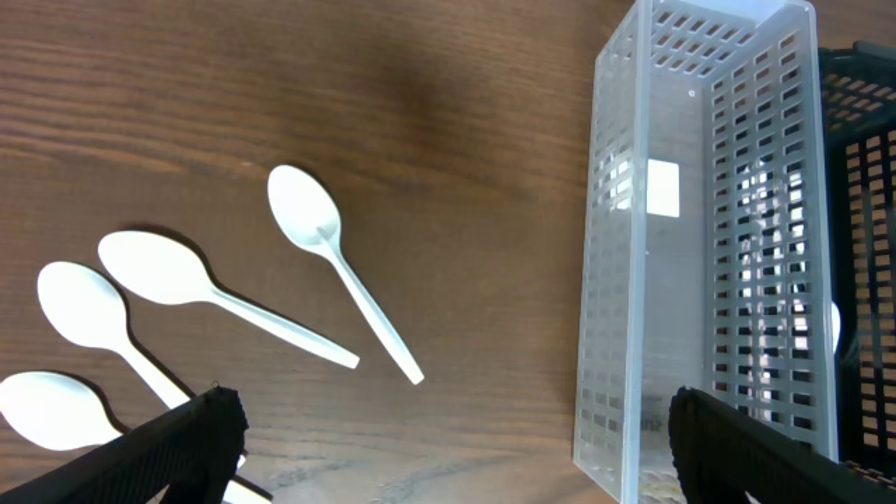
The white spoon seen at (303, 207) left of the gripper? yes
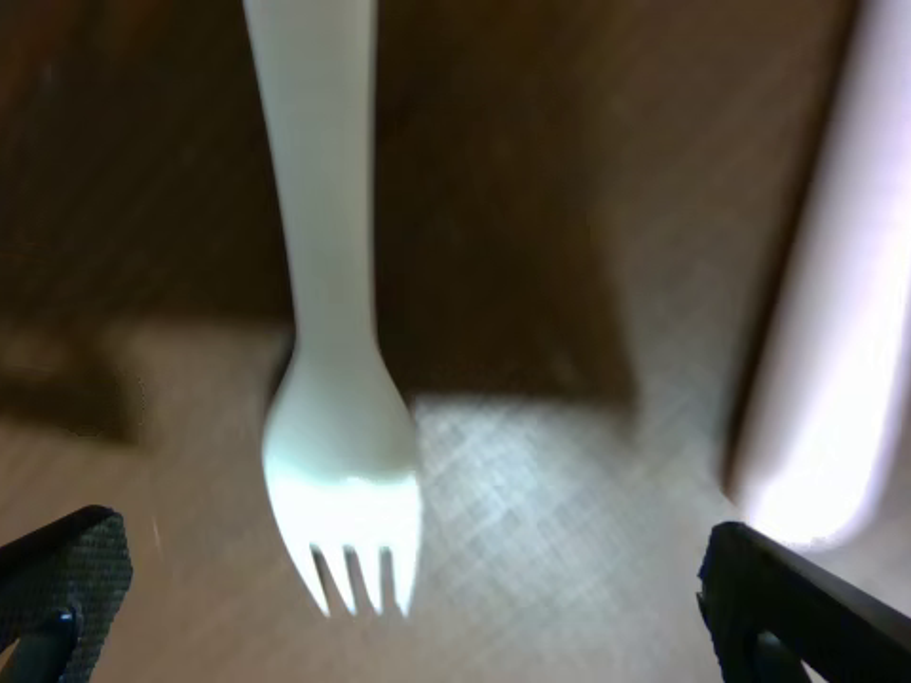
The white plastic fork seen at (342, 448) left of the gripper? yes
